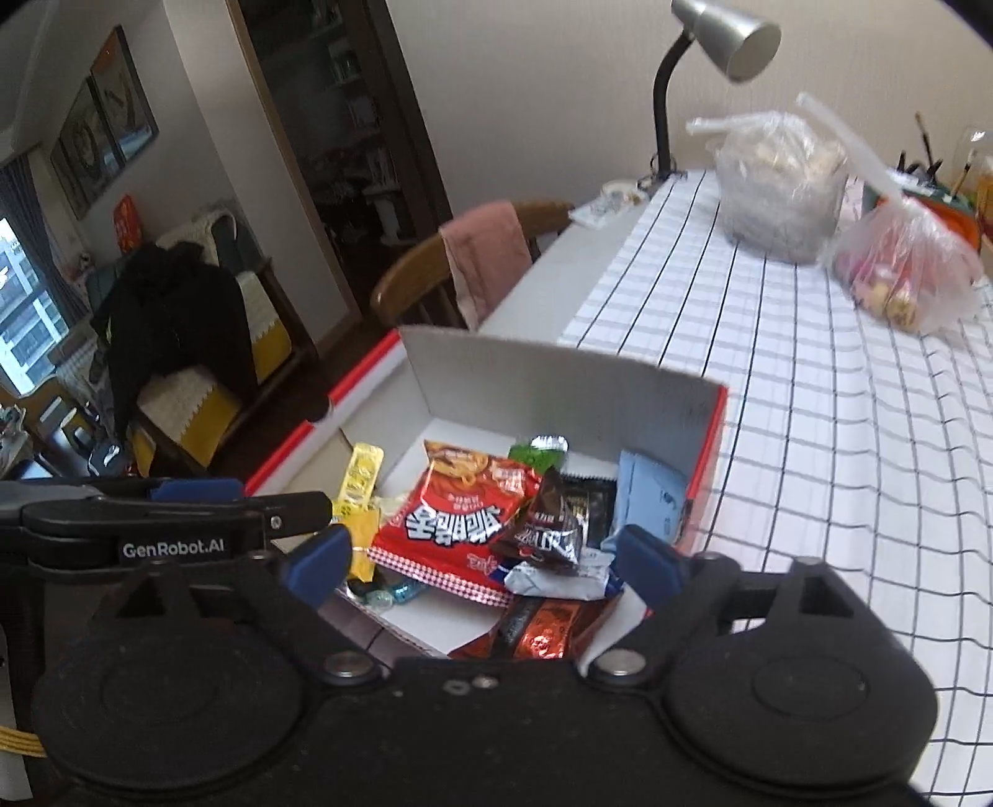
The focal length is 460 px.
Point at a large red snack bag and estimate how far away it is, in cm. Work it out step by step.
Location: (467, 497)
Endpoints: (436, 586), (477, 452)
Apparent size = √((477 - 436)² + (586 - 452)²) = 140 px
Physical size ≈ 10.0 cm
Depth = focal length · physical size / apparent size = 460 · 10.0 / 140 = 32.9 cm
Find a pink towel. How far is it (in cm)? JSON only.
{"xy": [488, 253], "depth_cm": 80.5}
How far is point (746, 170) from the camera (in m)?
0.498
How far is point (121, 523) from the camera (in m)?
0.102
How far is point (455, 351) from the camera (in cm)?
38.6
